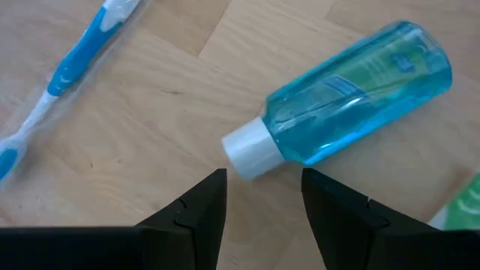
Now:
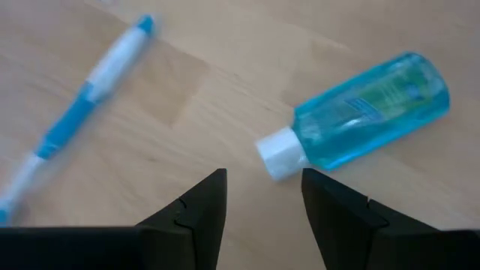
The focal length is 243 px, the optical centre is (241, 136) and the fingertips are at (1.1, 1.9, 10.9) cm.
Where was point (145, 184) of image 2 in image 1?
[168, 119]
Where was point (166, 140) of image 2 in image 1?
[192, 71]
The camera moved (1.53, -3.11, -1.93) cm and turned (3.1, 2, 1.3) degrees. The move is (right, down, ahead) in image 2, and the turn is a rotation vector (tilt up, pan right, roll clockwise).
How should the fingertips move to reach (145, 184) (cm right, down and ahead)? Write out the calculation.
In image 1: (168, 119)
Lens distortion: small
Corrected for the turn = (168, 119) rotated by (-3.1, -2, -1.3) degrees = (159, 134)
Disparity in y = 134 - 184 = -50 px
Pixels from centre = 134 - 136 = -2 px
Depth = (focal length * move down - pixels from centre * move ahead) / disparity = (243 * (-3.11) - (-2) * (-1.93)) / (-50) = (-755.73 - 3.86) / (-50) = -759.59 / (-50) = 15.2 cm
Right of the camera = (x - centre x) * depth / focal length = (145 - 241) * 15.2 / 243 = -6.0 cm
Down from the camera = (y - centre y) * depth / focal length = (184 - 136) * 15.2 / 243 = 3.0 cm
Offset = (right, down, depth) - fingertips = (-6.0, 3.0, 15.2) - (1.1, 1.9, 10.9) = (-7.1, 1.1, 4.3) cm
Between the fingers? no
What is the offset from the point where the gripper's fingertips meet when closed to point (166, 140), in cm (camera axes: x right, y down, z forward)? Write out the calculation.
In image 1: (192, 71)
Lens distortion: small
Corrected for the turn = (192, 71) rotated by (-3.1, -2, -1.3) degrees = (182, 86)
Disparity in y = 86 - 140 = -54 px
Pixels from centre = 86 - 136 = -50 px
Depth = (focal length * move down - pixels from centre * move ahead) / disparity = (243 * (-3.11) - (-50) * (-1.93)) / (-54) = (-755.73 - 96.5) / (-54) = -852.23 / (-54) = 15.8 cm
Right of the camera = (x - centre x) * depth / focal length = (166 - 241) * 15.8 / 243 = -4.9 cm
Down from the camera = (y - centre y) * depth / focal length = (140 - 136) * 15.8 / 243 = 0.3 cm
Offset = (right, down, depth) - fingertips = (-4.9, 0.3, 15.8) - (1.1, 1.9, 10.9) = (-6.0, -1.6, 4.9) cm
Between the fingers? no
